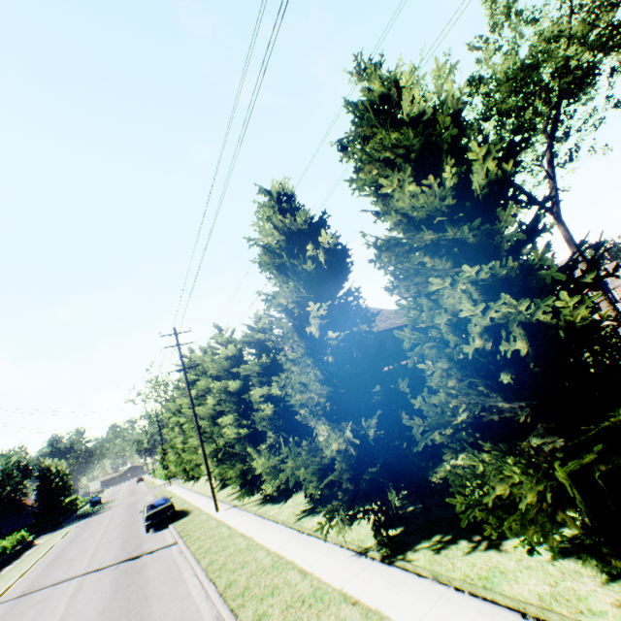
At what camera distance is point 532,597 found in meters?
5.05

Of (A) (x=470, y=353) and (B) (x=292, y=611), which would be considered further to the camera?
(B) (x=292, y=611)

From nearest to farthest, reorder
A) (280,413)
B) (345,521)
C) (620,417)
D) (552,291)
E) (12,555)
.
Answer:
(620,417) < (552,291) < (345,521) < (280,413) < (12,555)

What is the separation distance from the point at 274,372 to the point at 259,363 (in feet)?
3.24

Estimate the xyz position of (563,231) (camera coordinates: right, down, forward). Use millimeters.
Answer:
(16625, -5201, 20422)

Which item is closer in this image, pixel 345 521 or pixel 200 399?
pixel 345 521

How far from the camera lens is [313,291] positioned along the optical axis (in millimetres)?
10180

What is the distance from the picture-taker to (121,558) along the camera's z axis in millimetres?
16500

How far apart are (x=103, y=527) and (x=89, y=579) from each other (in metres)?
19.5

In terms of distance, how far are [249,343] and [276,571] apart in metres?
8.57

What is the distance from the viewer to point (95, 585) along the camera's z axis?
13.6 meters

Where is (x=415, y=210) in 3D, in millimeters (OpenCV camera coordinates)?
(1887, -1800, 5566)

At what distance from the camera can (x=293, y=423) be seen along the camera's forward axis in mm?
14078

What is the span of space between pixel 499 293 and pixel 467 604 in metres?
5.29

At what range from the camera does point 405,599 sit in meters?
5.90

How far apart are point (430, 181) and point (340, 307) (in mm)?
5205

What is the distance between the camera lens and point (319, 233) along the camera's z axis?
10.8 meters

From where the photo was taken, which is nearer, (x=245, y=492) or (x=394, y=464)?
(x=394, y=464)

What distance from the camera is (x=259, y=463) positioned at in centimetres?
1340

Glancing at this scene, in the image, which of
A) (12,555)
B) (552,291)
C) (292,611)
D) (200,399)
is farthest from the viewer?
(12,555)

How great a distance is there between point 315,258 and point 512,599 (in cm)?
899

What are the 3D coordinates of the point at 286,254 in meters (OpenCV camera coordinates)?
(-0.77, -1.80, 10.04)

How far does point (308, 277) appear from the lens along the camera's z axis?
9.97 meters
